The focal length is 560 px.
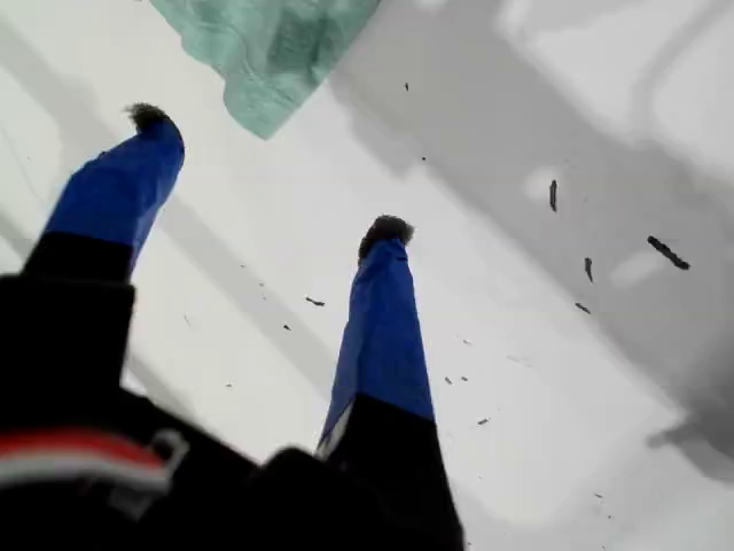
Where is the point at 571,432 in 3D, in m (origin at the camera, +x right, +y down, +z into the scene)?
(0.089, 0.066, 0.241)

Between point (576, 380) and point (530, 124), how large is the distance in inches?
4.16

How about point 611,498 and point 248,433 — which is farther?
point 248,433

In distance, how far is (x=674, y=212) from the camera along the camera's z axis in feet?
0.583

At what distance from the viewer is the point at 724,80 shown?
155mm

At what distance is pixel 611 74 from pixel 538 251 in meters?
0.065

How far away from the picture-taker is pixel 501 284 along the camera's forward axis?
22.0 cm

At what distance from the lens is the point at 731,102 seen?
0.514 ft

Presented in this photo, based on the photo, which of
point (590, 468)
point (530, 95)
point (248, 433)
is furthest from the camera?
point (248, 433)

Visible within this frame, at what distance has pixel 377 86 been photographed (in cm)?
20.2

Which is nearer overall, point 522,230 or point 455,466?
point 522,230

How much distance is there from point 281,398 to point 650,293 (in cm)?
20.7

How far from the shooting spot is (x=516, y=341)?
0.757 ft

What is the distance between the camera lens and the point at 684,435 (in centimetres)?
21.7

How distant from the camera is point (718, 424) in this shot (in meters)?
0.208

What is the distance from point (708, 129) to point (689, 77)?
16 millimetres

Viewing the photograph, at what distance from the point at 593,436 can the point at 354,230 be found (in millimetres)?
132

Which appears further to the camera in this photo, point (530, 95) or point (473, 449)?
point (473, 449)

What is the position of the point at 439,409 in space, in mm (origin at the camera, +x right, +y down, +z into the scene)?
(37, 64, 271)

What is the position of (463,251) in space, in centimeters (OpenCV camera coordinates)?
(3.9, -1.0, 22.0)

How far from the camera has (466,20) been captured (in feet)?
0.583

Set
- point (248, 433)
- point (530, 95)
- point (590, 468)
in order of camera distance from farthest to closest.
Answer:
point (248, 433) → point (590, 468) → point (530, 95)

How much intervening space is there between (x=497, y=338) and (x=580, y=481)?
8.0cm
